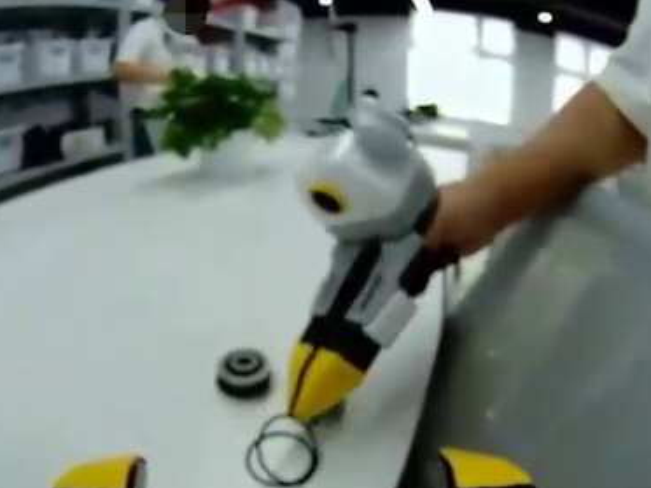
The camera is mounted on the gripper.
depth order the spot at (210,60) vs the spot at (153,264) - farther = the spot at (210,60)
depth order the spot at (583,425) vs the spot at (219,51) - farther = the spot at (219,51)
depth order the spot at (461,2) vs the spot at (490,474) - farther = the spot at (461,2)
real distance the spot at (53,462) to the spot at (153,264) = 31.7 centimeters
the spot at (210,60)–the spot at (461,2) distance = 351.4 centimeters
